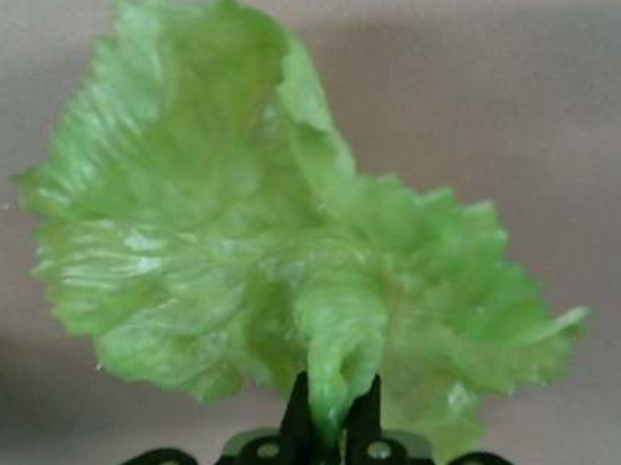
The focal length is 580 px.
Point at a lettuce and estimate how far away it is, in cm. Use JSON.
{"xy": [257, 256], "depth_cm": 13.8}
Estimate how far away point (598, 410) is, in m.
0.186
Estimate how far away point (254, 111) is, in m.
0.122
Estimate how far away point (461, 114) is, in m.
0.150
